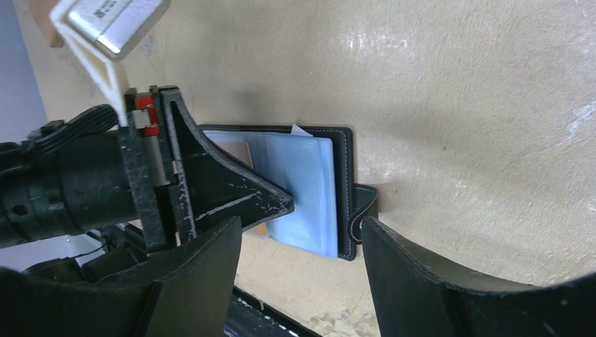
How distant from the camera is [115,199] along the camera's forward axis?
6.51 inches

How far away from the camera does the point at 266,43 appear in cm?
22.4

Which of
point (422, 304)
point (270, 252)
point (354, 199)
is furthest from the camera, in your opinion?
point (270, 252)

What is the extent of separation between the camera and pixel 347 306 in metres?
0.261

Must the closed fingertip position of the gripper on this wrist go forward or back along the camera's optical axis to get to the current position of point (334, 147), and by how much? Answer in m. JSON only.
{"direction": "forward", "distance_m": 0.064}

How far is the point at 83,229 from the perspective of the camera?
0.171m

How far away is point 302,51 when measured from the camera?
21.0cm

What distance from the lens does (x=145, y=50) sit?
1.004 ft

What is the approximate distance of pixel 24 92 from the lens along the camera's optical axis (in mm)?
511

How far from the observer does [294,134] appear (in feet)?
0.740

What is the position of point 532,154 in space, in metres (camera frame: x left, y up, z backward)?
(-0.118, 0.009, -0.156)

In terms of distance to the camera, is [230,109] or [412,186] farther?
[230,109]

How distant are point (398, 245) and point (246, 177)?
0.431ft

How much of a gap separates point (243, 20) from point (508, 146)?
0.645ft

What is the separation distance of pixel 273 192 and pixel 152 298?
0.163 metres

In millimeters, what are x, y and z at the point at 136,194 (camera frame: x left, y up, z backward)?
(88, -12, -161)

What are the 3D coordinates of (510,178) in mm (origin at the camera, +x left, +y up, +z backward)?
(-112, -3, -164)

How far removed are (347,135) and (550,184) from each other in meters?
0.115

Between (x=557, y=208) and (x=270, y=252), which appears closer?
(x=557, y=208)

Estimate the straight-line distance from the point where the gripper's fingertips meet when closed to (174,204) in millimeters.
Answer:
81

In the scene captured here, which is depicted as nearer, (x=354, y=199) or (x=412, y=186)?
(x=412, y=186)

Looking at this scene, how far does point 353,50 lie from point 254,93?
0.090 metres

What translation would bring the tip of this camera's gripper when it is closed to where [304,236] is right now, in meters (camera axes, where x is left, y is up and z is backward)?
(-0.003, -0.025, -0.097)

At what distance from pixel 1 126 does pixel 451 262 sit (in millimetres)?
693

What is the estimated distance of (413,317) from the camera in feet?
0.265

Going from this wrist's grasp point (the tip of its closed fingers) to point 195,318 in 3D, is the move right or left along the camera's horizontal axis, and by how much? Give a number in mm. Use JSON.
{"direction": "left", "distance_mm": 29}

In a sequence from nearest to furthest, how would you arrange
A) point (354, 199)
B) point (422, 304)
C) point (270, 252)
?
1. point (422, 304)
2. point (354, 199)
3. point (270, 252)
